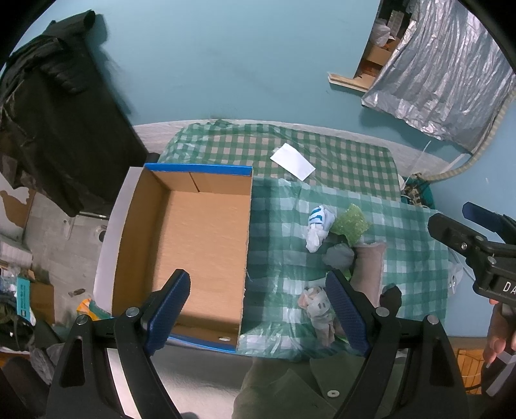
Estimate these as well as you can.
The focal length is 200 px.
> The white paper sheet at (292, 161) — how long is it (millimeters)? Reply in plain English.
Probably 200 millimeters.
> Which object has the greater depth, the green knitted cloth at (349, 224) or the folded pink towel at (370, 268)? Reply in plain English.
The green knitted cloth lies farther out.
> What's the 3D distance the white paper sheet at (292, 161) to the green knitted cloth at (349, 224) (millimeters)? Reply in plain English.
I'd say 531 millimeters.
